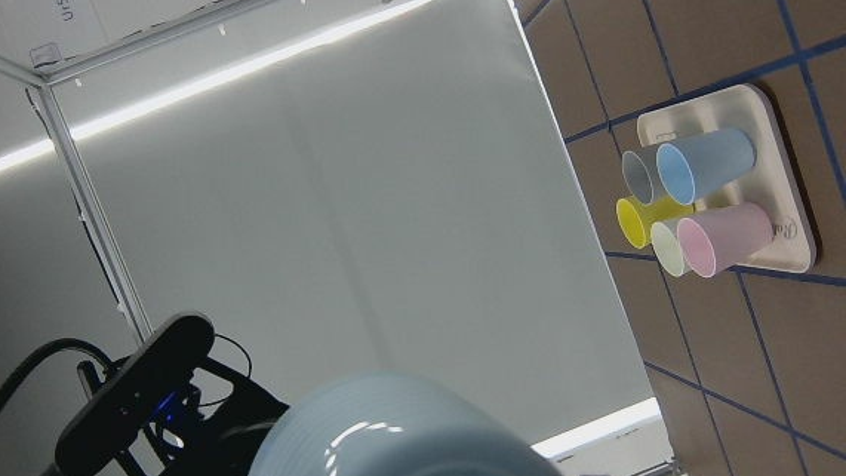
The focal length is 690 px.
[request] From this photo, how wide is the cup at (x=695, y=165)? Answer in m.
[reply] ~0.066 m.
[request] Please tell me the depth of the cup at (x=695, y=165) as seen from the camera. Answer in m.
[reply] ~0.772 m.
